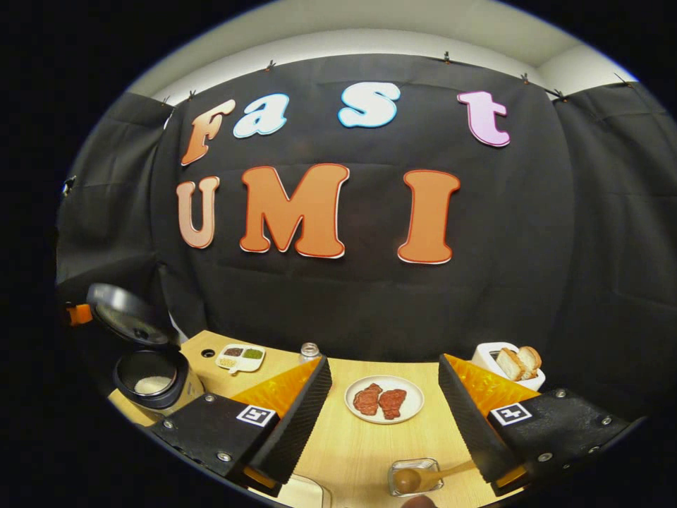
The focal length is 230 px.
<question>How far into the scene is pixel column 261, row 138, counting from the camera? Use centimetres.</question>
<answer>Roughly 65.6 centimetres</answer>
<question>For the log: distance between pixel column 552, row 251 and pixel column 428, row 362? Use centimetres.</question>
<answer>Roughly 62.7 centimetres</answer>
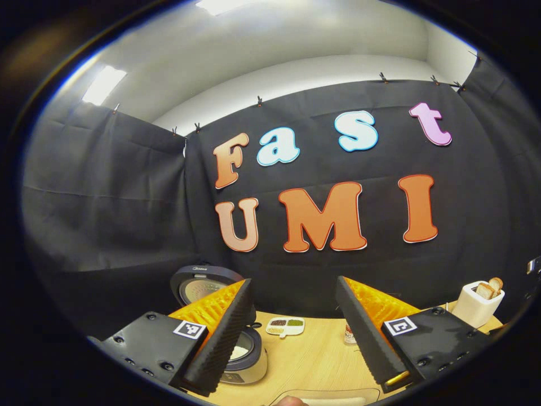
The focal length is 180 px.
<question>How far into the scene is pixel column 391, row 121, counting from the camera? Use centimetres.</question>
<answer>Roughly 59.6 centimetres</answer>
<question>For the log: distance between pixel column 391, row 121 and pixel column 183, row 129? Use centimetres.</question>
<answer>Roughly 165.4 centimetres</answer>
